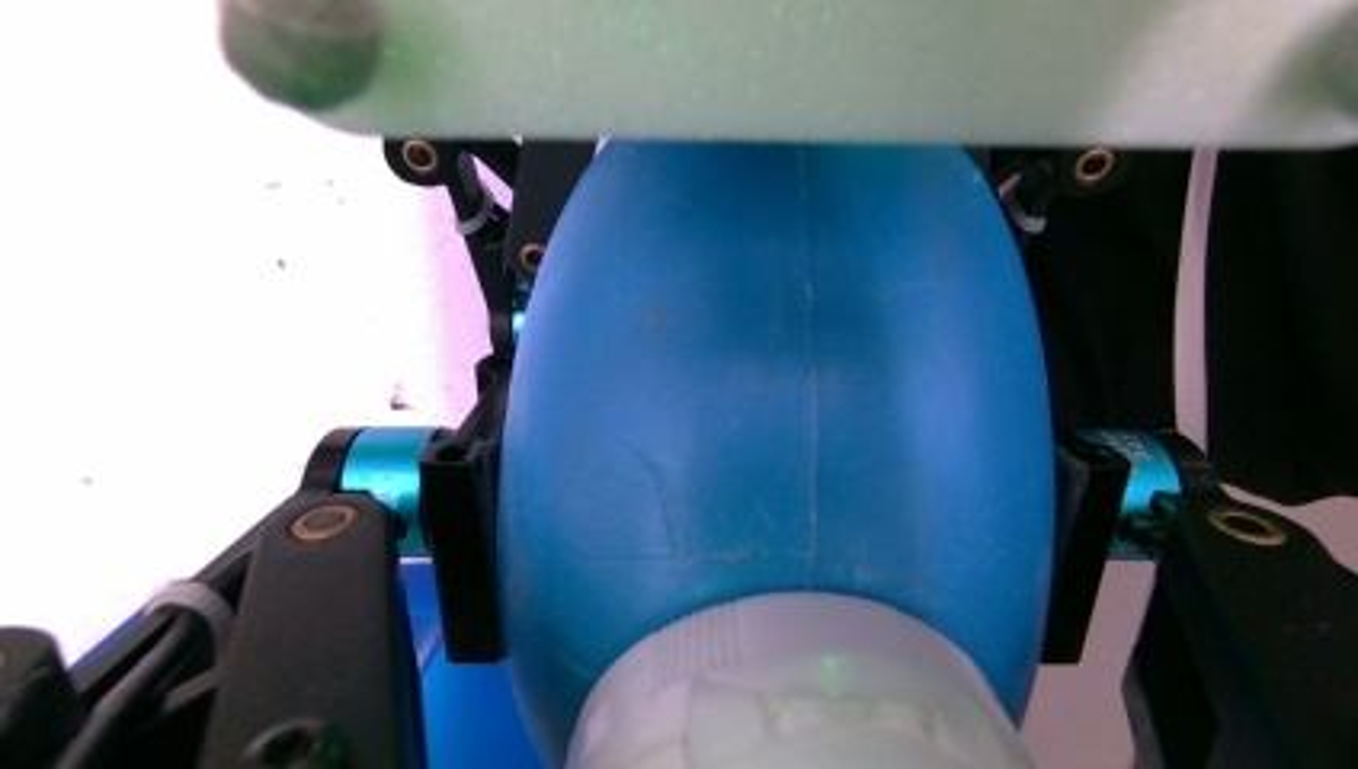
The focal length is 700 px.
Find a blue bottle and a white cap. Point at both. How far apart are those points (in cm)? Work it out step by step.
Blue bottle: at (779, 424), depth ≈ 6.4 cm
White cap: at (795, 680), depth ≈ 5.3 cm
Gap in the image plane ≈ 1.9 cm
Depth gap = 6.4 - 5.3 = 1.1 cm
Straight-line distance = √(gap in the image plane² + depth gap²) = √(1.9² + 1.1²) = 2.2 cm
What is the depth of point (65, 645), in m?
0.352
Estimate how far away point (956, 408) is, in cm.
6.6
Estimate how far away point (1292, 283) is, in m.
0.328
